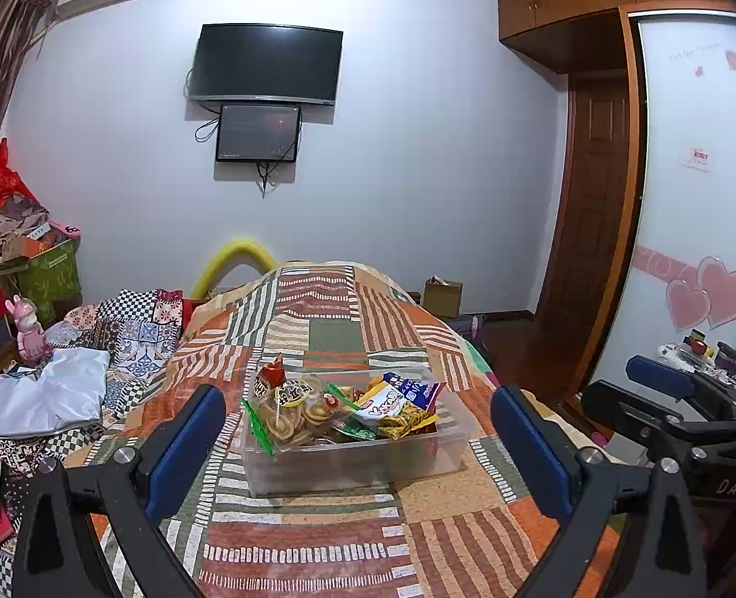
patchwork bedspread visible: YES
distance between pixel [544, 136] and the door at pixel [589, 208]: 0.62m
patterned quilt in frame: YES
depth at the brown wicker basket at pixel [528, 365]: No brown wicker basket in view
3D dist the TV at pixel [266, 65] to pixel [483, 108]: 1.31m
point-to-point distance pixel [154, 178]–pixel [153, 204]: 0.14m
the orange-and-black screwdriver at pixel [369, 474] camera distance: Not in view
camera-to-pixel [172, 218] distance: 1.39m
